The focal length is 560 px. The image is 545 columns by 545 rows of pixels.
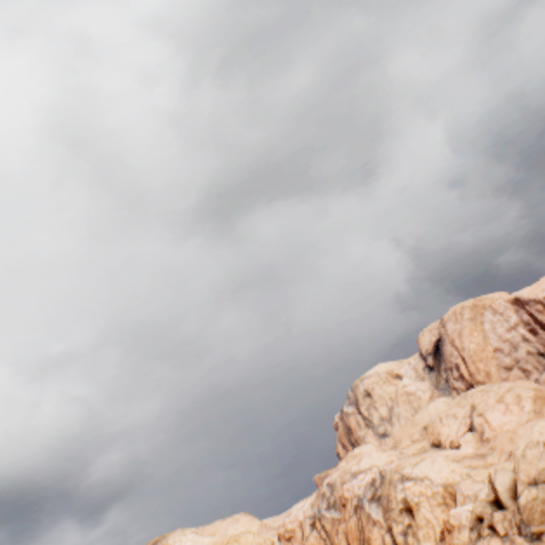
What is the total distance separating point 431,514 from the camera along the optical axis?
75352 mm

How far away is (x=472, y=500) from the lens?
70277mm

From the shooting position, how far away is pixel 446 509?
246 ft

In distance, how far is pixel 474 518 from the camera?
1498 inches

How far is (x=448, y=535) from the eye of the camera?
205 feet

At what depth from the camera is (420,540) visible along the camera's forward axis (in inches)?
2963

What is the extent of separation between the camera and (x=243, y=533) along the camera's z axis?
7015 centimetres

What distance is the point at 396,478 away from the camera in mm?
80181

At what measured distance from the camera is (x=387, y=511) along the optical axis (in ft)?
260
